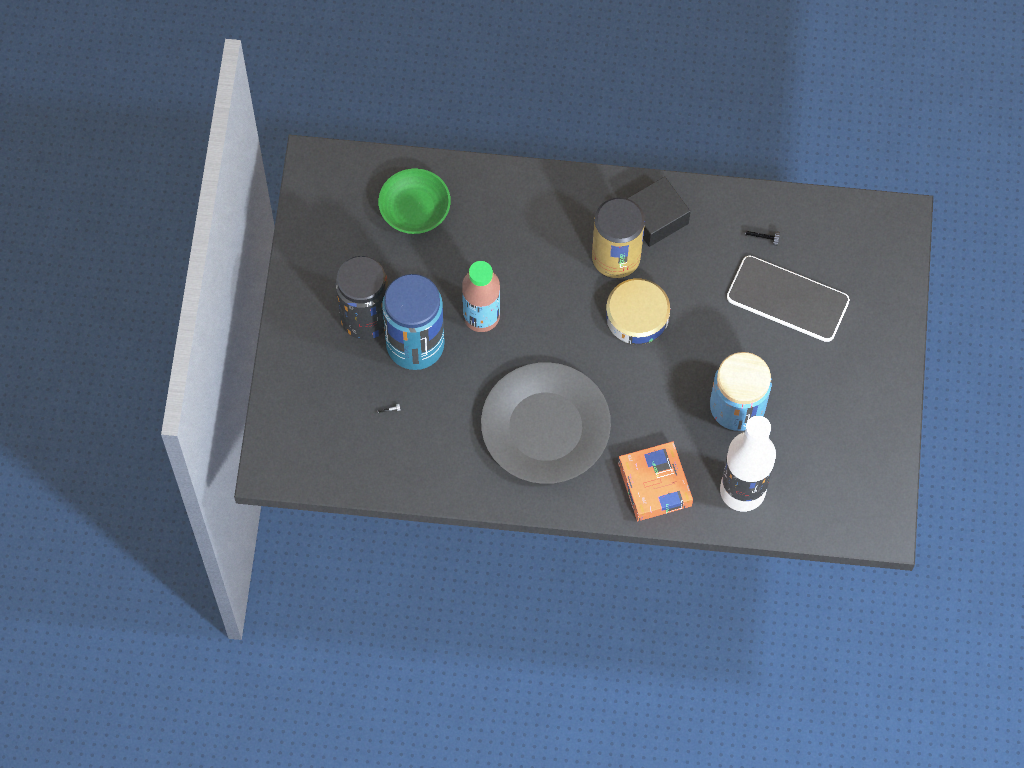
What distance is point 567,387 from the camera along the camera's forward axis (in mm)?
3572

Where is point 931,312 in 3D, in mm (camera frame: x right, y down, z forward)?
(674, -115, 4331)

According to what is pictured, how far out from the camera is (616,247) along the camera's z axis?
3.54 metres

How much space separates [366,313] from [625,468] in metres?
0.39

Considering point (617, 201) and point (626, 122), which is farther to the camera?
point (626, 122)

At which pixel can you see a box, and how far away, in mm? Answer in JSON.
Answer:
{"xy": [655, 481], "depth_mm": 3504}

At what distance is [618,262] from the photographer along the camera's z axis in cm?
358.9

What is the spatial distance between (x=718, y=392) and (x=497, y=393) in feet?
0.97

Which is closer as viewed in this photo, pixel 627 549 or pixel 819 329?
pixel 819 329

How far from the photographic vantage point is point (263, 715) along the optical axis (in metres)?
4.08

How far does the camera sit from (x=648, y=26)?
14.836 feet

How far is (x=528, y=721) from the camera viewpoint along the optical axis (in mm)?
4079

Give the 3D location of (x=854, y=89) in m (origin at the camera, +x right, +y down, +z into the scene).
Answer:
(0.569, -0.489, 4.480)

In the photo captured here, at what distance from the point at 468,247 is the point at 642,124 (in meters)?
0.88

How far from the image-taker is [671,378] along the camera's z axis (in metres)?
3.59

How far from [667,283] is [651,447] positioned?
0.25m

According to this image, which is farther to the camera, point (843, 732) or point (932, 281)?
point (932, 281)

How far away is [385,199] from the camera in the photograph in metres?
3.67
